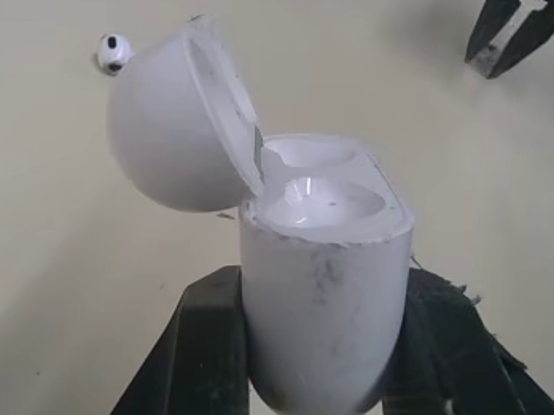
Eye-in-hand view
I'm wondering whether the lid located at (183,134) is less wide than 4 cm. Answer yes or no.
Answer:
Yes.
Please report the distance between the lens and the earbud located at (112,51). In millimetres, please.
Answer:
Approximately 264 mm.
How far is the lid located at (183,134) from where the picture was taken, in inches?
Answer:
Approximately 2.7 in.
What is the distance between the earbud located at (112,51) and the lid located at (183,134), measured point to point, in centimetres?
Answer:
Approximately 21.2 cm.
